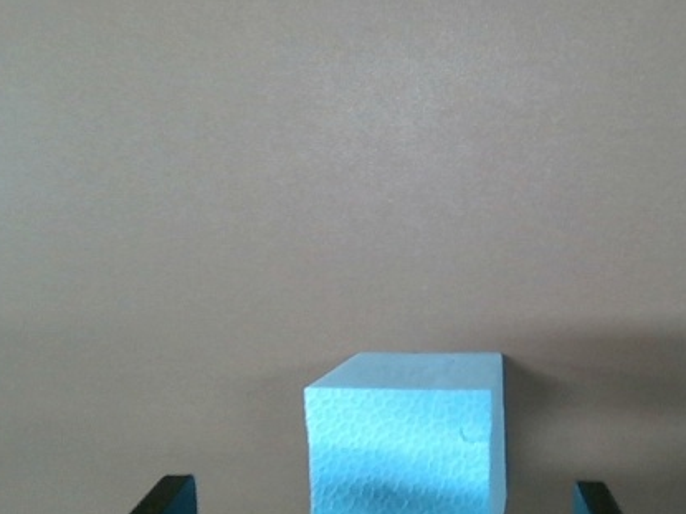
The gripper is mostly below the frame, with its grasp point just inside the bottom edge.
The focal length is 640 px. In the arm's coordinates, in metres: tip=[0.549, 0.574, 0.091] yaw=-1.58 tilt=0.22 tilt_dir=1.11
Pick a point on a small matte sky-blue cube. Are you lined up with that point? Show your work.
Small matte sky-blue cube: at (404, 427)
Where the gripper would land: (405, 469)
Offset right in the image: about -0.001 m
Offset up in the image: about 0.012 m
Image right, in the arm's axes = (cos(yaw), sin(yaw)) = (cos(-1.58), sin(-1.58)) = (-0.009, -1.000)
Image up, in the arm's axes = (-sin(yaw), cos(yaw)) = (1.000, -0.009)
Move = offset right * image right + offset up * image up = -0.001 * (-0.009, -1.000) + 0.012 * (1.000, -0.009) = (0.012, 0.001) m
Goal = tip + move = (0.549, 0.574) + (0.012, 0.001) = (0.561, 0.575) m
Distance to move = sqrt(0.012^2 + 0.001^2) = 0.012 m
Lined up (within 0.02 m)? 0.012 < 0.02, so yes
